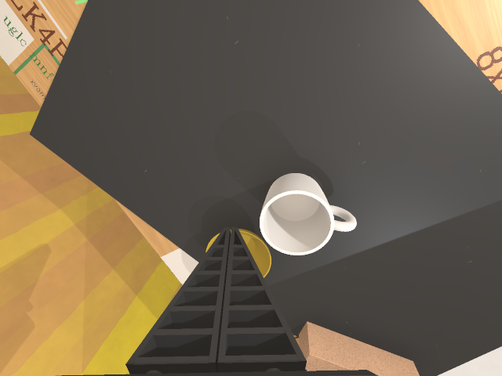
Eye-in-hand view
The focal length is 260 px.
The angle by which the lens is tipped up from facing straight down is 23°.
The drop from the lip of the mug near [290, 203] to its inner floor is 60 millimeters.
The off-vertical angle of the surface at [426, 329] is 90°.
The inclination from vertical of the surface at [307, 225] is 5°.
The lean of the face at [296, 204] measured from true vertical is 90°.
